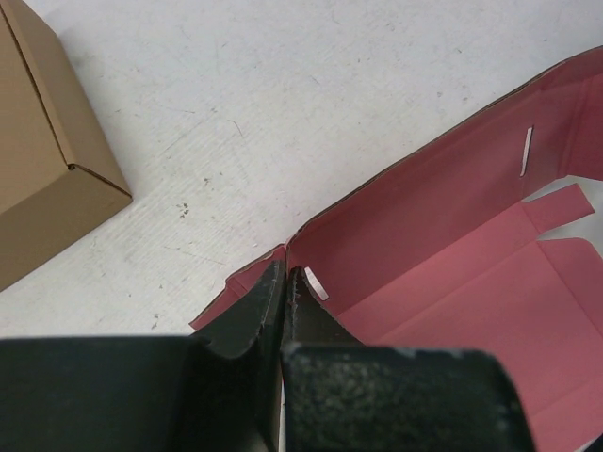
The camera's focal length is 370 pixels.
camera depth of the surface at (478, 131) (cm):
19
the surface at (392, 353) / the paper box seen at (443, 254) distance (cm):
20
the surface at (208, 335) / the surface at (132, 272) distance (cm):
21
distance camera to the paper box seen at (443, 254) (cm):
22
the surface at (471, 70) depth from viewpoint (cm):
26
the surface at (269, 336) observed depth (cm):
8
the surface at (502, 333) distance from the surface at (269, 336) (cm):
18
